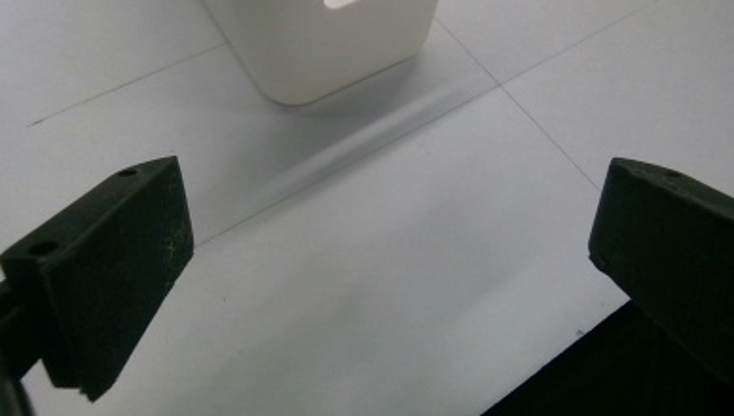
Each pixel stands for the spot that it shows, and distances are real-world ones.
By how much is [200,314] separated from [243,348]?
0.02 metres

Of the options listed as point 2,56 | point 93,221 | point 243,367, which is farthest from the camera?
point 2,56

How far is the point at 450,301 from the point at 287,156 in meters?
0.09

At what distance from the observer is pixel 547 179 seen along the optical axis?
0.18 metres

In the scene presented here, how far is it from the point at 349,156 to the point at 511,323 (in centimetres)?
9.5

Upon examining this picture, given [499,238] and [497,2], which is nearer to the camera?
[499,238]

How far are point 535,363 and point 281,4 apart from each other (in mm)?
153

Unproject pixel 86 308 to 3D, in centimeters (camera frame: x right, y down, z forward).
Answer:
(-4.1, 1.5, 6.0)

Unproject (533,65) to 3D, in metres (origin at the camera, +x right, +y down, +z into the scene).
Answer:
(0.085, -0.072, 0.209)

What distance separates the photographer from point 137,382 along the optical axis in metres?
0.14

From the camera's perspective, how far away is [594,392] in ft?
0.48

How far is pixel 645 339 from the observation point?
0.507 ft

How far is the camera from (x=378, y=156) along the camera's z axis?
183 mm

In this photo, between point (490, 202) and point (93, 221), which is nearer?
point (93, 221)

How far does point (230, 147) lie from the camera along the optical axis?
18.2 centimetres

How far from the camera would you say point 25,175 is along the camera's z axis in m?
0.17

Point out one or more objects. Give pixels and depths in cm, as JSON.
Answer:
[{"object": "white bin", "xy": [330, 44], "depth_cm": 16.1}]

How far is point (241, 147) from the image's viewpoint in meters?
0.18
